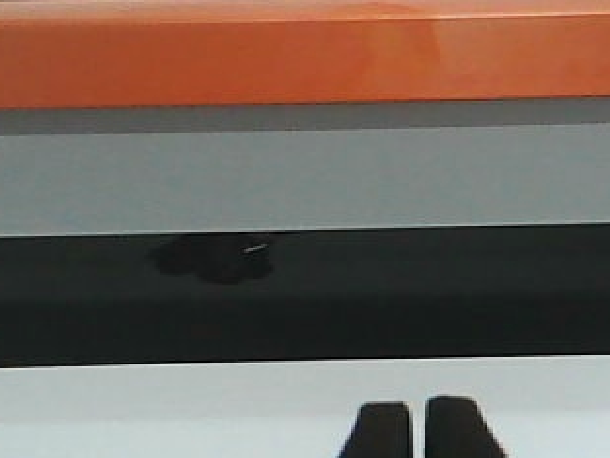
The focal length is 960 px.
Prompt: Need the closer of the spot at <499, 326> and the spot at <291, 43> to the camera. Answer in a sentence.
Response: Checking the spot at <499, 326> against the spot at <291, 43>, the one with less depth is the spot at <291, 43>.

Prompt: Find which of the spot at <589, 334> and the spot at <149, 90> lies farther from the camera. Answer in a sentence.
Response: Seen from the camera, of the spot at <589, 334> and the spot at <149, 90> the further one is the spot at <589, 334>.

Prompt: The spot at <18, 96> from the spot at <326, 76>, distance in cm? Tell me briefly.
Response: Straight-line distance, the spot at <18, 96> to the spot at <326, 76>: 7.2cm.

Prompt: How much is the distance from the spot at <589, 334> to the spot at <499, 326> in cm? Answer in a sentence.
Response: The distance from the spot at <589, 334> to the spot at <499, 326> is 3.1cm.

Prompt: What's the camera depth reading for the spot at <326, 76> in cm? Answer in a sentence.
Response: The spot at <326, 76> is at a depth of 22.5cm.

Prompt: distance camera the spot at <18, 96>
Give it in cm. Answer in a sentence.
Response: The estimated depth of the spot at <18, 96> from the camera is 23.4cm.

Prompt: what is distance of the spot at <273, 30> to the camera
Give it in cm. Answer in a sentence.
Response: Along the camera's viewing axis, the spot at <273, 30> is 22.2cm out.

Prompt: distance between the spot at <149, 90> and the spot at <291, 43> in cm? Answer in a sentence.
Response: The Euclidean distance from the spot at <149, 90> to the spot at <291, 43> measures 3.5cm.

